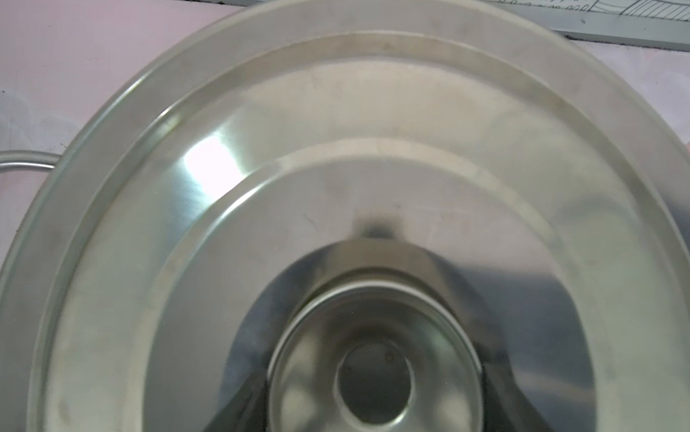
(1) i need the depth for the spot at pixel (x=363, y=294)
[millimetres] Answer in a sentence.
Solution: Relative to the camera, the spot at pixel (x=363, y=294) sits at a depth of 95 mm.
(2) How far is the spot at pixel (x=172, y=150) located from the spot at pixel (x=201, y=36)? [millimetres] Answer in a sentence.
Solution: The distance from the spot at pixel (x=172, y=150) to the spot at pixel (x=201, y=36) is 42 mm.
(3) What's the spatial distance between the spot at pixel (x=363, y=294) and the spot at pixel (x=66, y=176)? [millimetres] Answer in a sentence.
Solution: From the spot at pixel (x=363, y=294) to the spot at pixel (x=66, y=176) it is 119 mm.
(4) Let me know the depth of the spot at pixel (x=172, y=150). [millimetres] Answer in a sentence.
Solution: The spot at pixel (x=172, y=150) has a depth from the camera of 133 mm.
(5) Can you tell me which is farther away, the spot at pixel (x=336, y=363) or the spot at pixel (x=201, y=36)? Answer in a sentence.
Solution: Depth comparison of the spot at pixel (x=336, y=363) and the spot at pixel (x=201, y=36): the farther is the spot at pixel (x=201, y=36).
